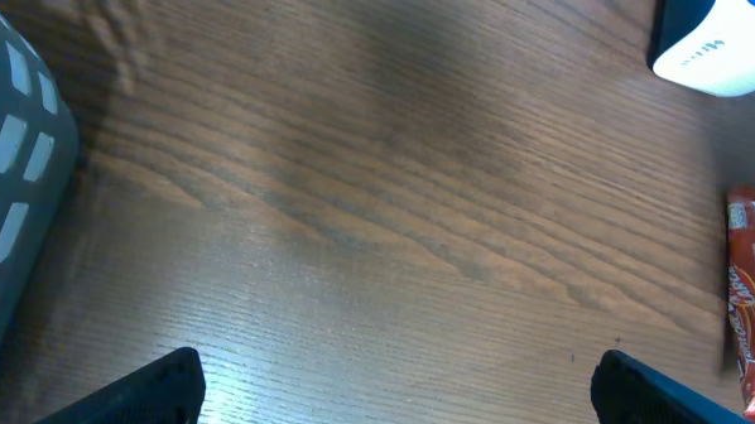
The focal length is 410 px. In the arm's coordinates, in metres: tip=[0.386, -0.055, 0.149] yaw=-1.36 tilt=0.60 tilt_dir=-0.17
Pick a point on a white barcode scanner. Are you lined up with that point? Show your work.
White barcode scanner: pixel (722, 52)
Spot straight below the gripper: (330, 307)
Offset right in the picture ≈ 0.257 m
Offset up in the picture ≈ 0.173 m
Picture right, in the arm's axes = (cos(yaw), sin(yaw)) = (cos(-1.36), sin(-1.36)) = (0.209, -0.978)
Picture up, in the arm's axes = (-sin(yaw), cos(yaw)) = (0.978, 0.209)
Move = offset right × picture right + offset up × picture up = 0.257 × (0.209, -0.978) + 0.173 × (0.978, 0.209) = (0.223, -0.215) m
Target = tip + move = (0.386, -0.055) + (0.223, -0.215) = (0.609, -0.270) m
Distance to move = √(0.223² + (-0.215)²) = 0.310 m
Lined up (within 0.02 m)? 0.310 ≥ 0.02, so no
